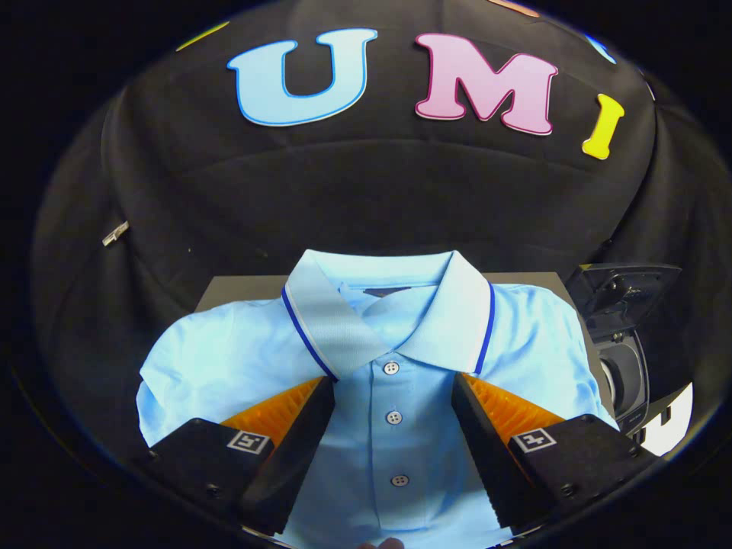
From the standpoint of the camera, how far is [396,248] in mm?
710

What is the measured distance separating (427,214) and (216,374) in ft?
2.019

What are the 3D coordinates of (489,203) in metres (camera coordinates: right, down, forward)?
(0.328, -0.228, 0.596)

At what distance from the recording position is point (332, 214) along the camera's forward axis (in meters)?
0.614

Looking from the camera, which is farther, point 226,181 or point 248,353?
point 226,181

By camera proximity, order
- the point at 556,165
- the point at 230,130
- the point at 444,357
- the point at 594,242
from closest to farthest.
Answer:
the point at 444,357
the point at 230,130
the point at 556,165
the point at 594,242

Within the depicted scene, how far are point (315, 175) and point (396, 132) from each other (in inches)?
8.41

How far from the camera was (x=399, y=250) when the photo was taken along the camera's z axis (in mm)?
713

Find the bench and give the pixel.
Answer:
(221,290)

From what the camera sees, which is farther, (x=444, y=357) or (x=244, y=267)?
(x=244, y=267)

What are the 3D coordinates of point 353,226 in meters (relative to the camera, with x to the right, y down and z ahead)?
(-0.035, -0.145, 0.645)

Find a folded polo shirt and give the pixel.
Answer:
[390,357]

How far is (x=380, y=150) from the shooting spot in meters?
0.494

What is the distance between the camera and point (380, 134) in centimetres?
46.4

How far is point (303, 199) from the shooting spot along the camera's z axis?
22.60 inches

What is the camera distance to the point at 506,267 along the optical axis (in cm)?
77.6

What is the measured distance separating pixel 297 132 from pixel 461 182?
1.356 feet

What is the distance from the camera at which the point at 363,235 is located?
2.202 feet

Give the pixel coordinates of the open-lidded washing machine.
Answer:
[623,342]

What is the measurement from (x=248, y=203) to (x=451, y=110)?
54.4 centimetres
